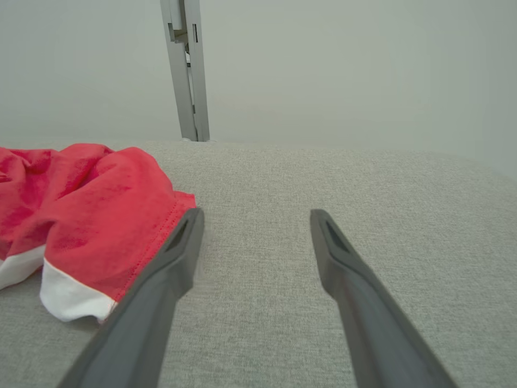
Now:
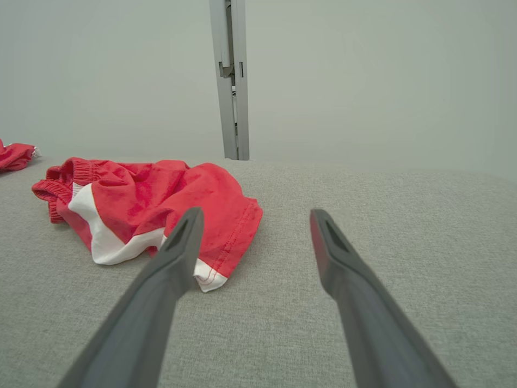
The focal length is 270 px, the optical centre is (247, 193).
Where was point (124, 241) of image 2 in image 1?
[1, 261]
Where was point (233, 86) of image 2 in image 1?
[187, 54]
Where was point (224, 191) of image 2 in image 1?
[144, 187]
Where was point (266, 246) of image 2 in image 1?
[202, 258]
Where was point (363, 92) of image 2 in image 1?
[333, 64]
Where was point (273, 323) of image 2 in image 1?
[199, 376]
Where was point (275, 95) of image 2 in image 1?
[235, 65]
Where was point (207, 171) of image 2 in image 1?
[128, 159]
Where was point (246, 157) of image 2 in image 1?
[206, 137]
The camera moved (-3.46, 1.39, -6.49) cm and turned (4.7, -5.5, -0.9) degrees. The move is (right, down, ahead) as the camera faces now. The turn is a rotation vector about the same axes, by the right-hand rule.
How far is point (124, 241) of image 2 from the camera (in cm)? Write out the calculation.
Same point in image 1: (1, 261)
Lens distortion: too large to triangulate
Depth ≈ 25.5 cm
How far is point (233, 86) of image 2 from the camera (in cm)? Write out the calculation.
Same point in image 1: (187, 54)
Lens distortion: small
With the camera's turn undone = (187, 54) rotated by (-4.7, 5.5, 0.9) degrees = (217, 82)
Parallax in x = 217 - 233 = -16 px
Pixels from centre = 217 - 247 = -30 px
Depth = (focal length * move right - pixels from centre * move ahead) / parallax = (270 * (-3.46) - (-30) * (-6.49)) / (-16) = (-934.2 - 194.7) / (-16) = -1128.9 / (-16) = 70.6 cm
